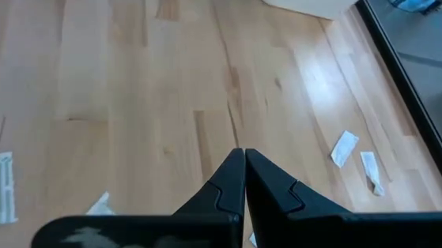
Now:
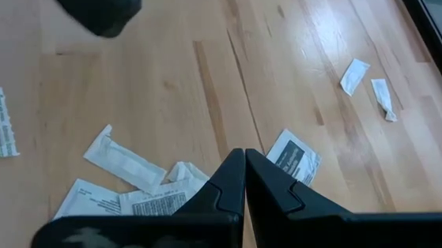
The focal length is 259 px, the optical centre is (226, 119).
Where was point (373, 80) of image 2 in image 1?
[362, 153]
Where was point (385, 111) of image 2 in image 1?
[373, 185]
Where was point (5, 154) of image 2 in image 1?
[4, 221]
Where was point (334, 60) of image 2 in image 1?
[326, 132]
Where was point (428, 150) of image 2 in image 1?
hidden
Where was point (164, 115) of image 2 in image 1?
[160, 184]
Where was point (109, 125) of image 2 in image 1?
[107, 193]
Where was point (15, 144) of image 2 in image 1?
[14, 209]
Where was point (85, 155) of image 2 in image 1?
hidden
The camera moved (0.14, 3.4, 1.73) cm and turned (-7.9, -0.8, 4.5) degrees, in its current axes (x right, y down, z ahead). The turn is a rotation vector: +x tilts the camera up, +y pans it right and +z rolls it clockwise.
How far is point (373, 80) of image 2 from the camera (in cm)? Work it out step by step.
Same point in image 1: (362, 153)
Lens distortion: small
With the camera's turn undone = (362, 153) rotated by (7.9, 0.8, -4.5) degrees = (367, 106)
Disparity in y = 106 - 80 = 26 px
Pixels from centre = 106 - 119 = -13 px
Depth = (focal length × move down - pixels from centre × move ahead) / disparity = (259 × 3.4 - (-13) × 1.73) / 26 = (880.6 - (-22.49)) / 26 = 903.09 / 26 = 34.7 cm
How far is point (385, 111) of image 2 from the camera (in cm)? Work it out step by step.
Same point in image 1: (373, 185)
Lens distortion: small
With the camera's turn undone = (373, 185) rotated by (7.9, 0.8, -4.5) degrees = (378, 137)
Disparity in y = 137 - 111 = 26 px
Pixels from centre = 137 - 119 = 18 px
Depth = (focal length × move down - pixels from centre × move ahead) / disparity = (259 × 3.4 - 18 × 1.73) / 26 = (880.6 - 31.14) / 26 = 849.46 / 26 = 32.7 cm
